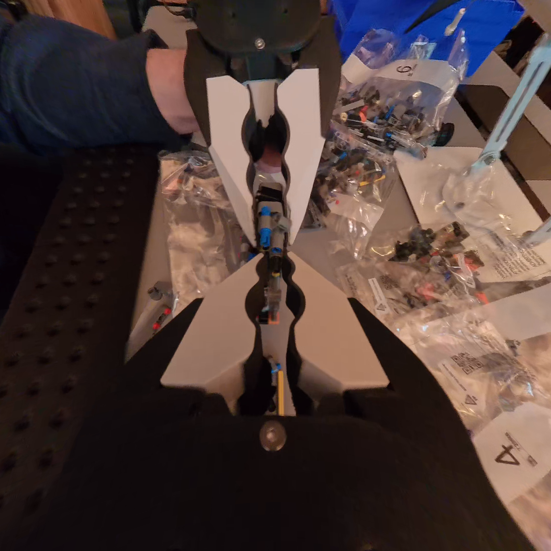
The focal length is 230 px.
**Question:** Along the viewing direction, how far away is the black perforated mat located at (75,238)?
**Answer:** 22.7 centimetres

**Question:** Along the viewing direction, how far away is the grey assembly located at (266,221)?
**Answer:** 13.3 centimetres

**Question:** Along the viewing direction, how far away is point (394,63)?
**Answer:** 35.1 centimetres

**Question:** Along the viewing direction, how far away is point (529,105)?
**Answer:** 43.1 centimetres

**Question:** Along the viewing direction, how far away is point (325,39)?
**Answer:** 13.5 centimetres

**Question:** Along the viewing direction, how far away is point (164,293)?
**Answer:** 21.7 centimetres

